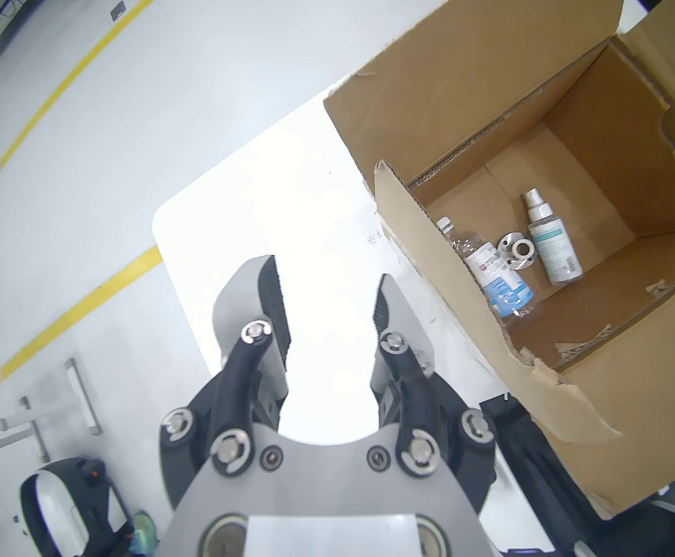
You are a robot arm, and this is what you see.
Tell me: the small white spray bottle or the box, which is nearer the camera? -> the box
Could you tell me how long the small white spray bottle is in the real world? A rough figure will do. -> 14 centimetres
